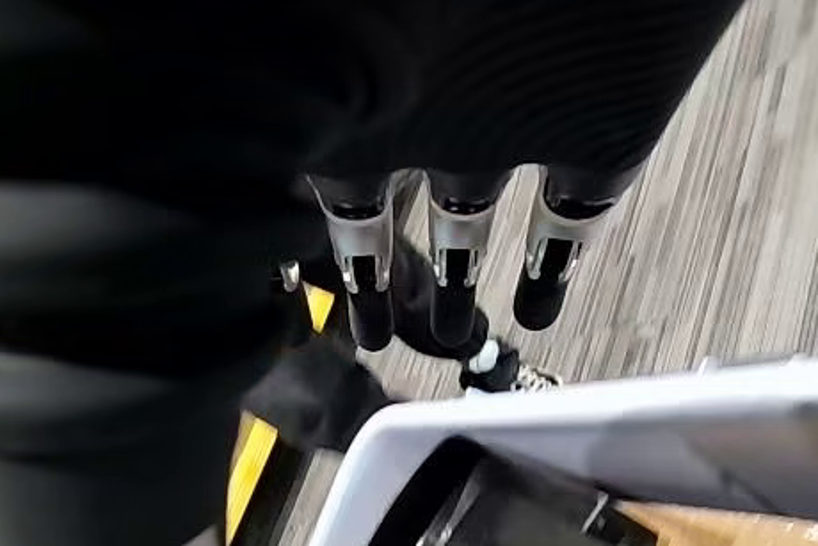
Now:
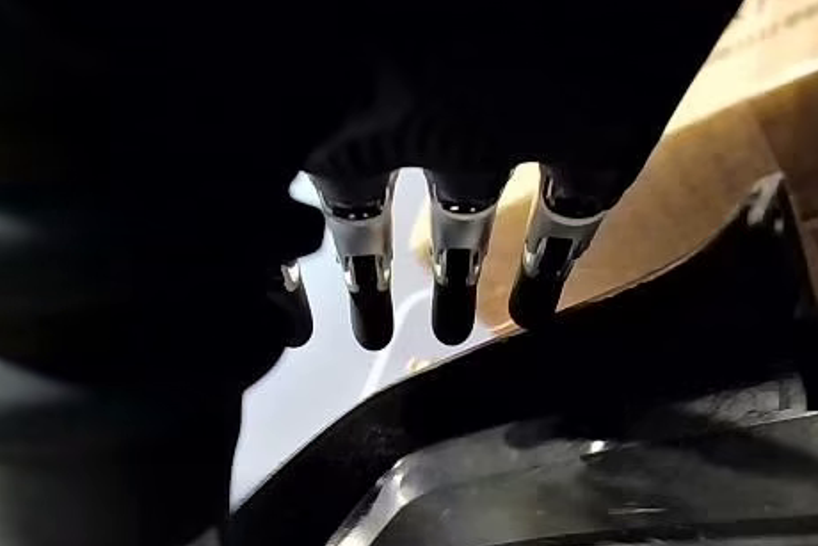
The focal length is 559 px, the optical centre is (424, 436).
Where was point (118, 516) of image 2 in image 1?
on the gripper
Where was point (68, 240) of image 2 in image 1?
on the gripper
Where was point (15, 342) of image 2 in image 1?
on the gripper
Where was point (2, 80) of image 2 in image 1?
on the gripper
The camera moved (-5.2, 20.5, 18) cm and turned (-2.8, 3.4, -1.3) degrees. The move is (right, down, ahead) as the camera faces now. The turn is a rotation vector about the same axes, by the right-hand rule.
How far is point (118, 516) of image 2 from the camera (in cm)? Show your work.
Same point in image 1: it moves with the camera, so can't triangulate
Depth ≈ 6.1 cm
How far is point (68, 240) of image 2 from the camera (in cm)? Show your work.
Same point in image 1: it moves with the camera, so can't triangulate
Depth ≈ 4.5 cm
